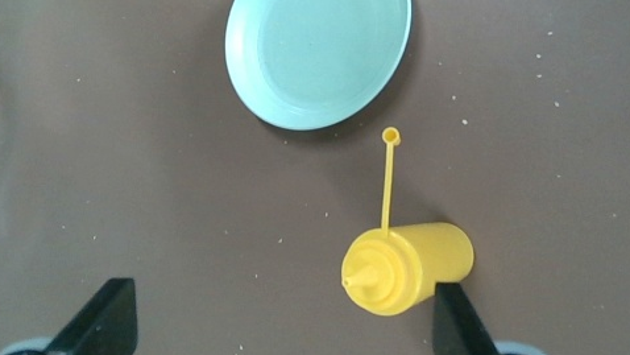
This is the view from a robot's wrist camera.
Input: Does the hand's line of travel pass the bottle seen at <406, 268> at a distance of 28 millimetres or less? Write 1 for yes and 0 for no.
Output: 0
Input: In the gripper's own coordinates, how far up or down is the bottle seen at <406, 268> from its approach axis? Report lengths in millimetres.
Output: 40 millimetres down.
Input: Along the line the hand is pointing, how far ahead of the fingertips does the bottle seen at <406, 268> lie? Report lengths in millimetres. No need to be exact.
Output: 107 millimetres.
